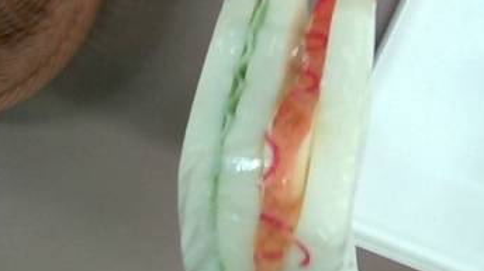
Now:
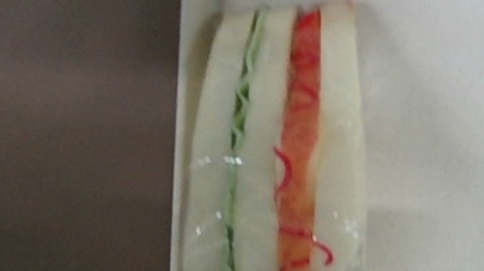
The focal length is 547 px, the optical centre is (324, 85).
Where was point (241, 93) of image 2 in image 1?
moved
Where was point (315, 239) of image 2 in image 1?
moved
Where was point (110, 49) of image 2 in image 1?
out of view
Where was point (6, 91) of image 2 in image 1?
out of view
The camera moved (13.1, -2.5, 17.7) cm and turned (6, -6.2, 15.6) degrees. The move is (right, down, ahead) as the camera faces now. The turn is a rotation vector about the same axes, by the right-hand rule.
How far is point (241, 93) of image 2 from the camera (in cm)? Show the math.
Match in image 1: it moved, so can't triangulate
Estimated depth: about 16.5 cm
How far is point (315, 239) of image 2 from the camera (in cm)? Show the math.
Match in image 1: it moved, so can't triangulate
Estimated depth: about 14.4 cm
